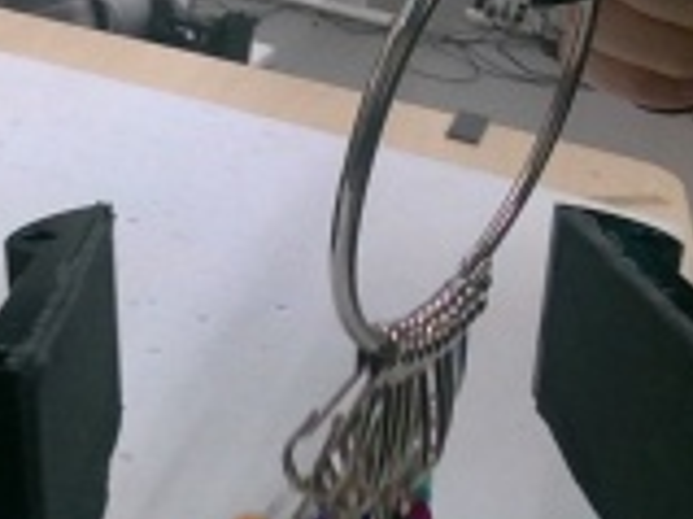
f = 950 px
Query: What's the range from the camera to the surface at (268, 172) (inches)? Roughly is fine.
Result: Depth: 18 in.
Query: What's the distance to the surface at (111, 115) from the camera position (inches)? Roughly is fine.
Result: About 19 in.
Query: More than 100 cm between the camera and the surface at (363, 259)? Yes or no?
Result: no
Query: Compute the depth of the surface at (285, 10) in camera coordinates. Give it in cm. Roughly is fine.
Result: It's roughly 270 cm from the lens.
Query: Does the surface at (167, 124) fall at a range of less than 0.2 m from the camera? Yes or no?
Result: no
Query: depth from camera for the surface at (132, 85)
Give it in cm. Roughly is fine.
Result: About 53 cm.
